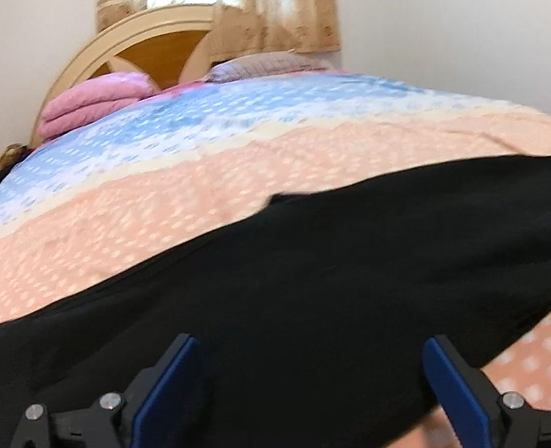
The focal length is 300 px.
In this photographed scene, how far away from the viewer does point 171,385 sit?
3.36 inches

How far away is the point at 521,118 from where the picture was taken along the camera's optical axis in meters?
0.487

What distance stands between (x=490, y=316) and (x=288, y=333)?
0.358ft

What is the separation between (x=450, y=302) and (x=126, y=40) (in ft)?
6.689

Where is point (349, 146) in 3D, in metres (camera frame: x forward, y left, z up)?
(0.390, -0.096, 0.106)

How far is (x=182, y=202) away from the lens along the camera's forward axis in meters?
0.323

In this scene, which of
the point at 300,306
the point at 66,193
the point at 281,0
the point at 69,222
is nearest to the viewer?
the point at 300,306

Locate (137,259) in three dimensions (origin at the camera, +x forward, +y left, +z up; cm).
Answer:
(24.5, 12.2, -2.8)

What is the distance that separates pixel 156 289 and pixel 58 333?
79 millimetres

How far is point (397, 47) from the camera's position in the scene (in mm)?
1914

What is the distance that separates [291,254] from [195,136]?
1.436 ft

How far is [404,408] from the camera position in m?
0.098

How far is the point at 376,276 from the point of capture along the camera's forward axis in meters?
0.159

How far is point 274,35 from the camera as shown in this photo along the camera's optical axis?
1.689 metres

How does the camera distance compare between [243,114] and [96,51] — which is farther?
[96,51]

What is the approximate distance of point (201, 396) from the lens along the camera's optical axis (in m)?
0.117

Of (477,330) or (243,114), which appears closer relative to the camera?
(477,330)

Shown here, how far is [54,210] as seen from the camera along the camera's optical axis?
0.377 metres

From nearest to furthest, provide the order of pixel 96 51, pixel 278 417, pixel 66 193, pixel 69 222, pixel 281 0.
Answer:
pixel 278 417
pixel 69 222
pixel 66 193
pixel 96 51
pixel 281 0

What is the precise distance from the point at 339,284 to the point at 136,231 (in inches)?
8.62

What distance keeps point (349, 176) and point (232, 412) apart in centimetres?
25.5

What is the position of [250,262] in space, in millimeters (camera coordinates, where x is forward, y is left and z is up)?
(188, 16, -24)

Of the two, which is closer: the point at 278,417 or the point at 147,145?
the point at 278,417
